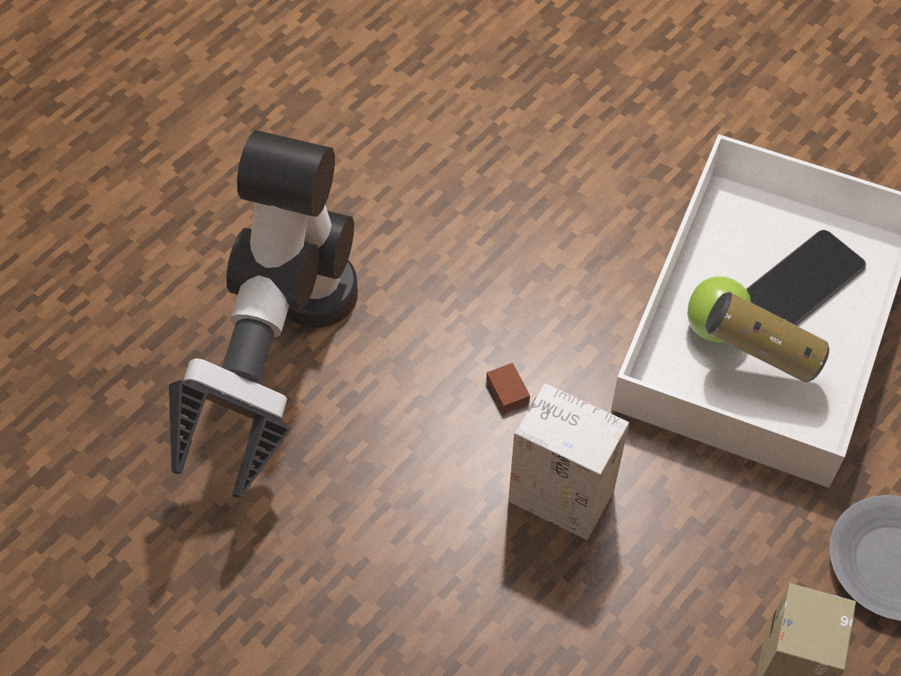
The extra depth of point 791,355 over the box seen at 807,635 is 0.22 m.
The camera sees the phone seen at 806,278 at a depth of 1.79 m.
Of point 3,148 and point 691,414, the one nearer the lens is point 691,414.
